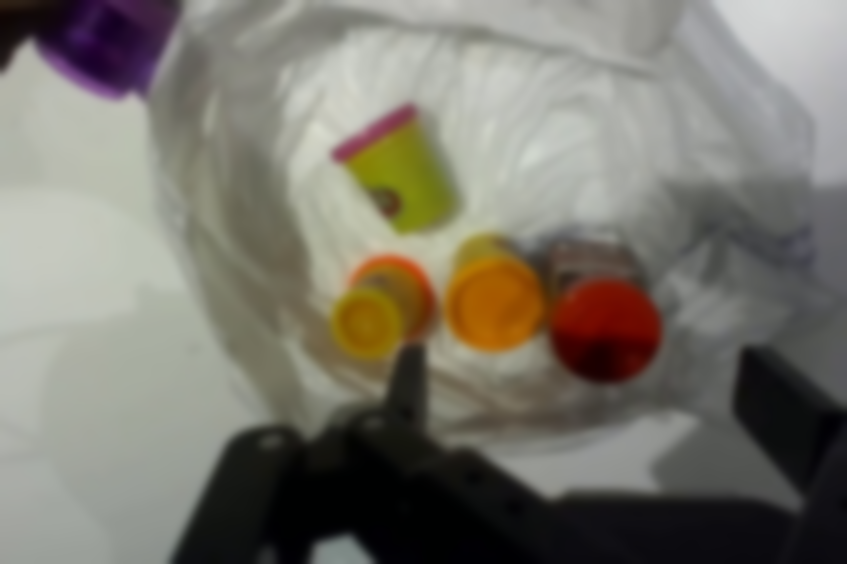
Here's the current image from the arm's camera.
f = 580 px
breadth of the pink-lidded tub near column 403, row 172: 4.2 centimeters
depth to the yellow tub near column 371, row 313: 29.2 centimeters
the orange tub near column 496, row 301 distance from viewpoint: 27.7 centimeters
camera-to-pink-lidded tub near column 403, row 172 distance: 28.6 centimeters
